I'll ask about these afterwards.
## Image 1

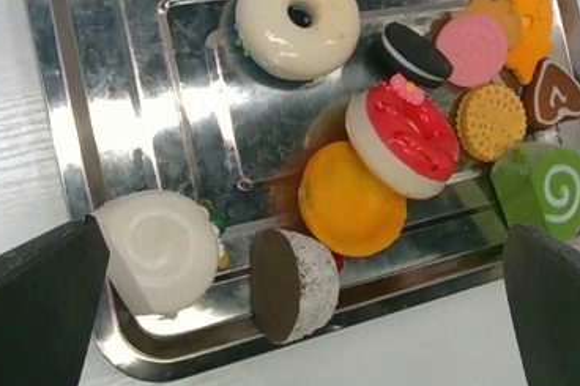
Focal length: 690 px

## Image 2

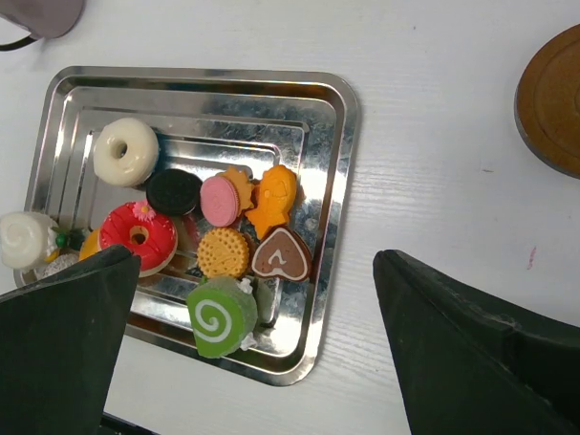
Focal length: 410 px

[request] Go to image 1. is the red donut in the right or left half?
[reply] right
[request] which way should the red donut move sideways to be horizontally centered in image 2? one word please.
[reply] right
